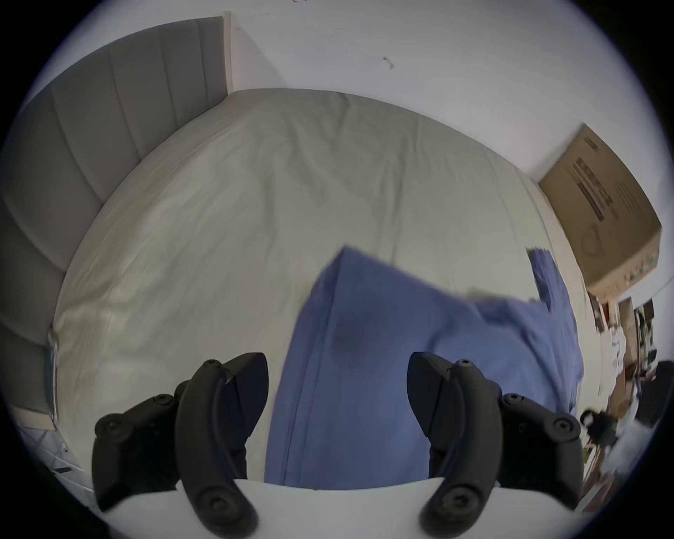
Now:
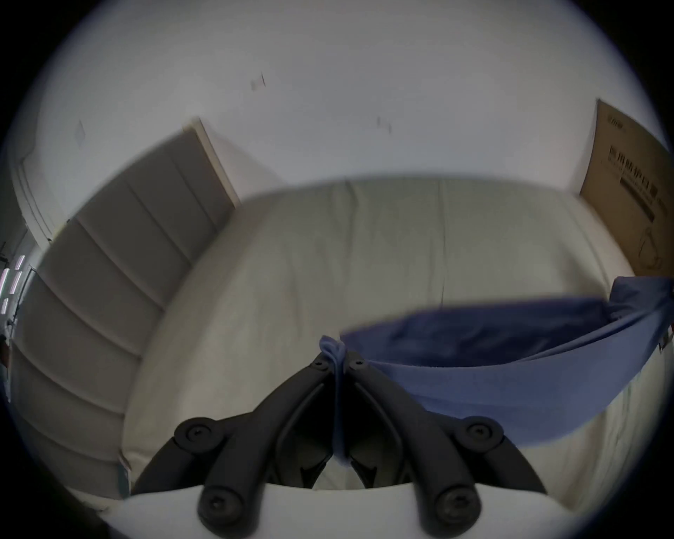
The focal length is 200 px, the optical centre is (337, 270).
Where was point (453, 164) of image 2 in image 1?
[434, 113]
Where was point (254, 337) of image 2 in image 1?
[252, 151]
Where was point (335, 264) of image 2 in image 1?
[331, 126]
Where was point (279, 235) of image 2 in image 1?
[280, 107]
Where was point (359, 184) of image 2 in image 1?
[354, 98]
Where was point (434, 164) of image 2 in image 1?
[419, 107]
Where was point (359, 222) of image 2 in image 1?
[353, 113]
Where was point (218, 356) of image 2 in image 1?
[208, 165]
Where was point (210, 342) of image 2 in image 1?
[201, 158]
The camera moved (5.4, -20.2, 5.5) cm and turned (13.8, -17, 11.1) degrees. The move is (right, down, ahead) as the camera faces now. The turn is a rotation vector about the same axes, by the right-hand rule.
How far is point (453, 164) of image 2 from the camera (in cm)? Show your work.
Match in image 1: (434, 113)
Lens distortion: too large to triangulate
Estimated depth: about 51.2 cm
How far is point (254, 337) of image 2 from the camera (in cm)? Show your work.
Match in image 1: (252, 151)
Lens distortion: too large to triangulate
Estimated depth: about 28.2 cm
